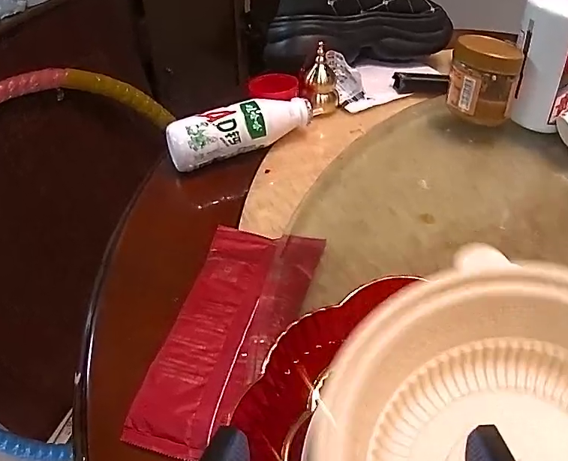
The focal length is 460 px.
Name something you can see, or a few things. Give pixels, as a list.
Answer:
- cream bowl (500, 424)

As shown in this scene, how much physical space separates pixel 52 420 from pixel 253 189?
1.024 metres

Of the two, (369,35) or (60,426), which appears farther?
(60,426)

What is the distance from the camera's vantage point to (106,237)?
1166 mm

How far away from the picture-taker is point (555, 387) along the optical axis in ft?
0.509

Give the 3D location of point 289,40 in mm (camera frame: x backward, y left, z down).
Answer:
(-542, 0, -237)

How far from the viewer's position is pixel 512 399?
160 millimetres

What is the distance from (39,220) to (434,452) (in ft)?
3.426

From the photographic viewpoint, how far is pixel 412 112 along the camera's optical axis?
1.621 feet

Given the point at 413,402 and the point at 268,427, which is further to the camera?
the point at 268,427

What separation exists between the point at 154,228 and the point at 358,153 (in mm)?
203

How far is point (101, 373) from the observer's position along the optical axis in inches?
11.25

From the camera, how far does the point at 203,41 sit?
1369 millimetres

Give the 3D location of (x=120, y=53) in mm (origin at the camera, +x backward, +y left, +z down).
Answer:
(-1104, 437, -474)

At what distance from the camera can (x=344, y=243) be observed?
352 mm

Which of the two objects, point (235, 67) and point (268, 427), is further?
point (235, 67)

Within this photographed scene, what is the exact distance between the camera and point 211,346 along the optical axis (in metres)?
0.280

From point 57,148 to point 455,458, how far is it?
1053mm
